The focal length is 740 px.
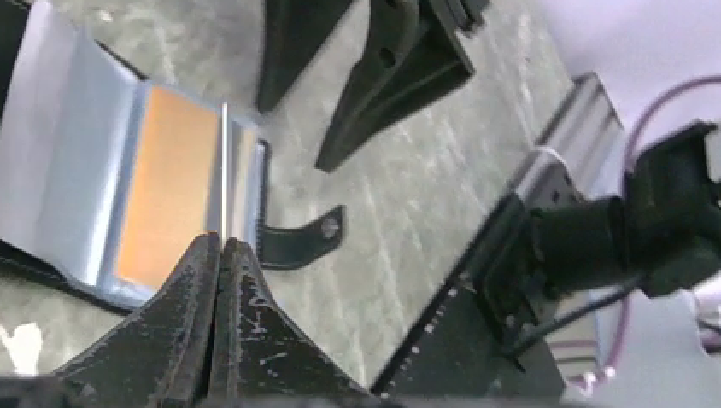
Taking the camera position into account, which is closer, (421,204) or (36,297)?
(36,297)

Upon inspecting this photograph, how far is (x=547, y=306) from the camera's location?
0.544 metres

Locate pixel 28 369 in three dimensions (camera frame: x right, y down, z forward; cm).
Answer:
(-11.7, 5.8, 24.7)

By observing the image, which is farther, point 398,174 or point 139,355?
point 398,174

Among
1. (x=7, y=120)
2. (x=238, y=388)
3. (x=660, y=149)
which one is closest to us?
(x=238, y=388)

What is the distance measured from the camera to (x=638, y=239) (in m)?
0.491

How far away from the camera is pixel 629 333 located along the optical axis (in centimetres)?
67.6

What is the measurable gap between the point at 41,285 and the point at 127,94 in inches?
3.53

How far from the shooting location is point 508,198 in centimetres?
56.4

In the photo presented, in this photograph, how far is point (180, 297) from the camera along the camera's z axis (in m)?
0.105

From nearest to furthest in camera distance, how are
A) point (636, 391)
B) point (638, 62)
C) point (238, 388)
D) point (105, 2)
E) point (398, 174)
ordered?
point (238, 388), point (105, 2), point (398, 174), point (636, 391), point (638, 62)

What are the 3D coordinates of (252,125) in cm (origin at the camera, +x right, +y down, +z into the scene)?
(-5.5, -3.9, 36.3)

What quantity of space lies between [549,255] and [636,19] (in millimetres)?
320

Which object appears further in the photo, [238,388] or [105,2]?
[105,2]

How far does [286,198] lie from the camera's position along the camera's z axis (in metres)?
0.374

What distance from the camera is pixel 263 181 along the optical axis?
36.0 centimetres

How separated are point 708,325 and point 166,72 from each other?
692mm

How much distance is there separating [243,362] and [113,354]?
16mm

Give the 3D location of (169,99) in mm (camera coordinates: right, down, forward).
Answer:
(-80, -44, 299)

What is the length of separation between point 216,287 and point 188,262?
15 mm

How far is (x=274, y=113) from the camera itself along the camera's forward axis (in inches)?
15.05

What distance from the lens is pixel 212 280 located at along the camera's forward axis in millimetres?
113

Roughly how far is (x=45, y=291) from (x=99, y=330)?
1.07 inches
